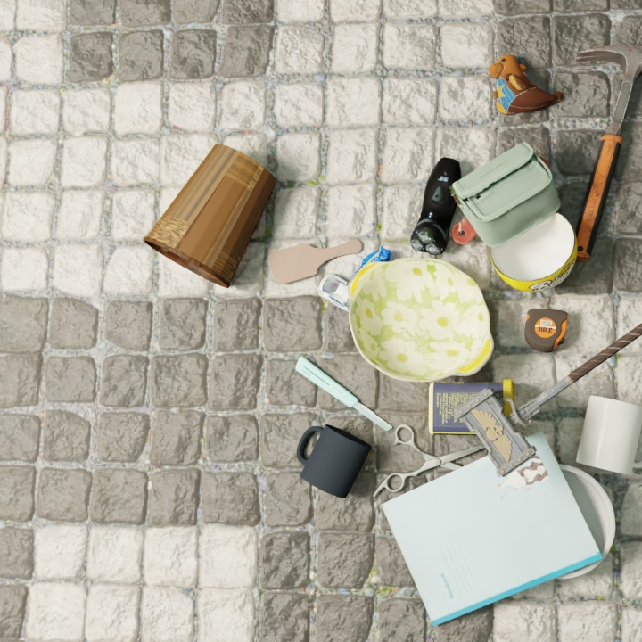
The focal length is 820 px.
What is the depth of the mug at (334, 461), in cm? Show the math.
Opposite edges: (298, 443), (359, 473)
True size across the line of sight ≈ 9.3 cm
Size in pixels = √((359 − 298)² + (473 − 443)²) = 68 px
Depth = focal length × true size ÷ size in pixels = 820 × 9.3 ÷ 68 = 112.1 cm
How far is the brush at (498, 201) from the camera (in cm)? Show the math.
Opposite edges: (467, 220), (550, 170)
True size across the line of sight ≈ 13.8 cm
Size in pixels = √((550 − 467)² + (220 − 170)²) = 97 px
Depth = focal length × true size ÷ size in pixels = 820 × 13.8 ÷ 97 = 116.7 cm
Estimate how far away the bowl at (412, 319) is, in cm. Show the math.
Opposite edges: (348, 319), (491, 320)
True size across the line of sight ≈ 19.5 cm
Size in pixels = √((491 − 348)² + (320 − 319)²) = 143 px
Depth = focal length × true size ÷ size in pixels = 820 × 19.5 ÷ 143 = 111.8 cm
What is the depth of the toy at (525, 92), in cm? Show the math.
Opposite edges: (493, 93), (562, 93)
True size across the line of sight ≈ 9.9 cm
Size in pixels = 562 − 493 = 69 px
Depth = focal length × true size ÷ size in pixels = 820 × 9.9 ÷ 69 = 117.7 cm
